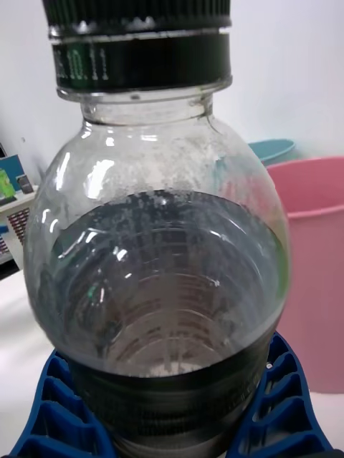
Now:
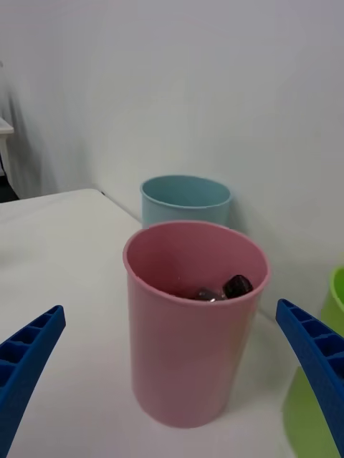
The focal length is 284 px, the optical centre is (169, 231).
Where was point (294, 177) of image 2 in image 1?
out of view
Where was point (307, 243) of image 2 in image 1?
out of view
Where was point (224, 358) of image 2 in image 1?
out of view
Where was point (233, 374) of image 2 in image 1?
out of view
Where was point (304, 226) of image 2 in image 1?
out of view
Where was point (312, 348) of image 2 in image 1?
on the gripper
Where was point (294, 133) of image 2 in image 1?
out of view
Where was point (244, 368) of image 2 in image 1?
out of view
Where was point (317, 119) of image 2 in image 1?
out of view
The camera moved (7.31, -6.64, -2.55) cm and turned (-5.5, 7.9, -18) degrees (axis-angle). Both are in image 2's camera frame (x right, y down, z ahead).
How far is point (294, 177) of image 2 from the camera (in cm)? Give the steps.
In image 1: out of view, so can't triangulate
Estimated depth ≈ 43.6 cm
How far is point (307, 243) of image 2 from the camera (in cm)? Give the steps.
In image 1: out of view, so can't triangulate
Estimated depth ≈ 44.7 cm
